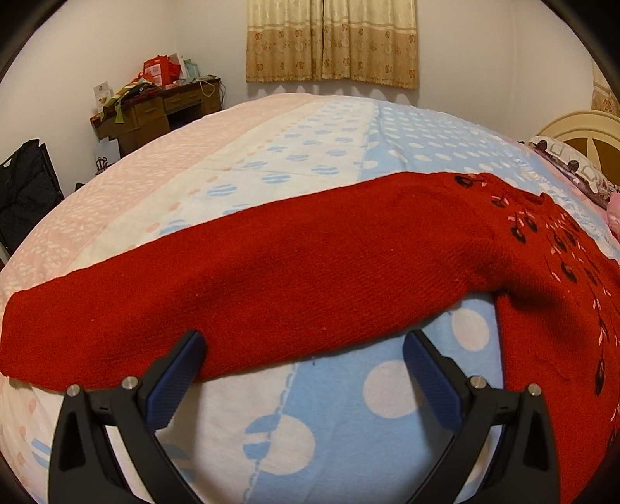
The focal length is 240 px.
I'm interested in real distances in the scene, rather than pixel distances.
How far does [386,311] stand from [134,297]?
0.144m

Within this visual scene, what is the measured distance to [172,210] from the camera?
196mm

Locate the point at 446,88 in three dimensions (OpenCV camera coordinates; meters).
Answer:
(1.216, -1.492, 1.311)

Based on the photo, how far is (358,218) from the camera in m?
0.172

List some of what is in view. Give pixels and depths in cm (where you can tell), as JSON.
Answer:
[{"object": "red knitted sweater", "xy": [310, 271], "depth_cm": 13.5}, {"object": "patterned pillow", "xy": [574, 163]}, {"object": "cluttered wooden desk", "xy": [163, 109], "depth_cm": 121.6}, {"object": "curtain", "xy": [333, 39]}]

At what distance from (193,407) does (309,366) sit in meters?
0.058

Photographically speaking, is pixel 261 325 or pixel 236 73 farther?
pixel 236 73

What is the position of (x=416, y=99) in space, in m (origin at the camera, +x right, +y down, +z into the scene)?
(0.970, -1.412, 1.492)

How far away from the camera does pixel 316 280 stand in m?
0.130

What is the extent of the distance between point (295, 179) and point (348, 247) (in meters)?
0.121

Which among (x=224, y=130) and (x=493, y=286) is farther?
(x=224, y=130)

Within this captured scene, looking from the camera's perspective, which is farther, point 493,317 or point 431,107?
point 431,107

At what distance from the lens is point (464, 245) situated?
0.425ft

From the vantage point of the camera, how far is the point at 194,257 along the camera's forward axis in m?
0.142

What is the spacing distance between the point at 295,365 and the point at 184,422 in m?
0.061

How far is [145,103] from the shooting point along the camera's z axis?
3.441ft

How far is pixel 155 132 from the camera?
124.2cm

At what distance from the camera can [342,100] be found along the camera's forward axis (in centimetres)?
71.9
